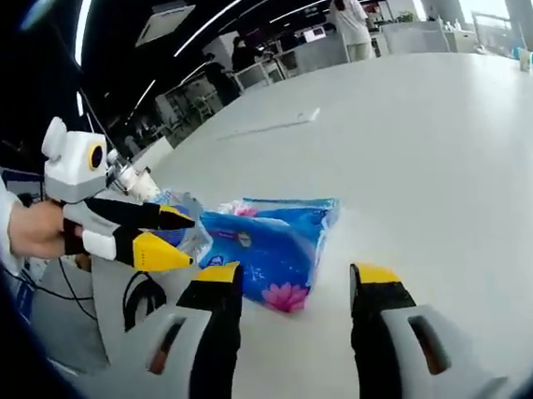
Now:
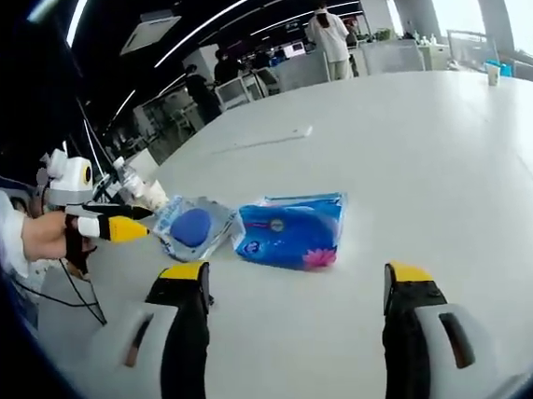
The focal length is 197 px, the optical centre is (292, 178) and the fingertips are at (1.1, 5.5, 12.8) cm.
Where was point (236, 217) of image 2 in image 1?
[198, 225]
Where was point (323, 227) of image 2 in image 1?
[298, 251]
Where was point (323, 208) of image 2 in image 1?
[300, 226]
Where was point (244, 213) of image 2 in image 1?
[204, 220]
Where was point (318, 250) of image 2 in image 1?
[286, 285]
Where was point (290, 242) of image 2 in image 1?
[258, 264]
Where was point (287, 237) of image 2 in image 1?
[256, 256]
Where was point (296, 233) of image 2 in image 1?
[265, 253]
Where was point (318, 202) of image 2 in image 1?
[302, 212]
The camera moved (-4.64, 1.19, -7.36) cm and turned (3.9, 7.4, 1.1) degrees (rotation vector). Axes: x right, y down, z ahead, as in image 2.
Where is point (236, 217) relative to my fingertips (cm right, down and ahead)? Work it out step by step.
Match in image 1: (198, 225)
Lens distortion: too large to triangulate
Depth ≈ 24.8 cm
Right of the camera ≈ -7.4 cm
Down from the camera ≈ 5.1 cm
From the fingertips = (right, down, depth) - fingertips = (-7.4, 5.1, 24.8) - (1.1, 5.5, 12.8) = (-8.5, -0.4, 12.0) cm
Between the fingers? no
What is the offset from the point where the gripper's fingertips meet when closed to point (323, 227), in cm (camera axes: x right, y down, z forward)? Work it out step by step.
Match in image 1: (298, 251)
Lens distortion: small
Without the rotation = (298, 251) rotated by (-3.9, -7.4, -1.1) degrees = (274, 267)
Shift in x = 274 - 323 = -49 px
Pixels from centre = 274 - 292 = -18 px
Depth = (focal length * move right - pixels from centre * move ahead) / shift = (197 * (-4.64) - (-18) * (-7.36)) / (-49) = (-914.08 - 132.48) / (-49) = -1046.56 / (-49) = 21.4 cm
Right of the camera ≈ 3.4 cm
Down from the camera ≈ 5.5 cm
From the fingertips = (right, down, depth) - fingertips = (3.4, 5.5, 21.4) - (1.1, 5.5, 12.8) = (2.3, 0.0, 8.6) cm
Between the fingers? no
